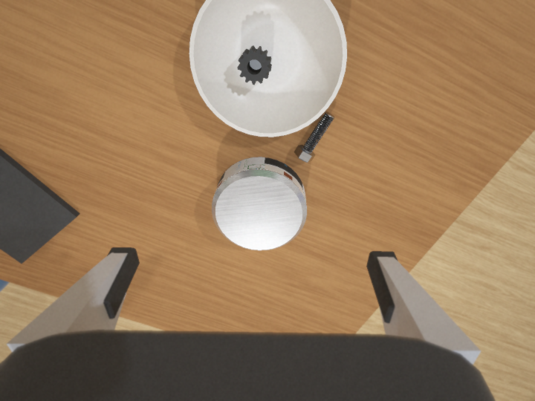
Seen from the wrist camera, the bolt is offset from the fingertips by 43mm right.
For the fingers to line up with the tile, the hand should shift 236mm left.
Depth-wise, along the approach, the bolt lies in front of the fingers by 183mm.
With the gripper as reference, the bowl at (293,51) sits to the right.
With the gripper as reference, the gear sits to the left.
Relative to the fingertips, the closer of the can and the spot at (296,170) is the can.
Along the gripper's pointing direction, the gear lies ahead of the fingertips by 180mm.
